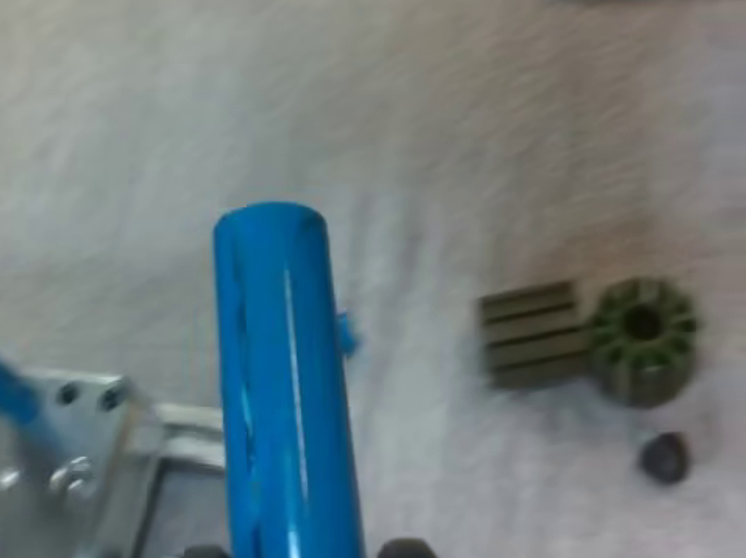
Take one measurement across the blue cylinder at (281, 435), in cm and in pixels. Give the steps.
True span: about 1.4 cm
Endpoints: (225, 441), (348, 428)
Apparent span = sqrt((348 - 225)^2 + (441 - 428)^2) = 124 px
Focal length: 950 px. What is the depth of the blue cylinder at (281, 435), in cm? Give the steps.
Distance = focal length * true span / apparent span = 950 * 1.4 / 124 = 10.7 cm
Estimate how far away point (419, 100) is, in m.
0.495
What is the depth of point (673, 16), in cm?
46.8
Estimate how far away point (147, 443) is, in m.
0.418
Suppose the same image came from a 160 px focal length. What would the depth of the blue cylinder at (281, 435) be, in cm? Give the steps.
Distance = focal length * true span / apparent span = 160 * 1.4 / 124 = 1.8 cm
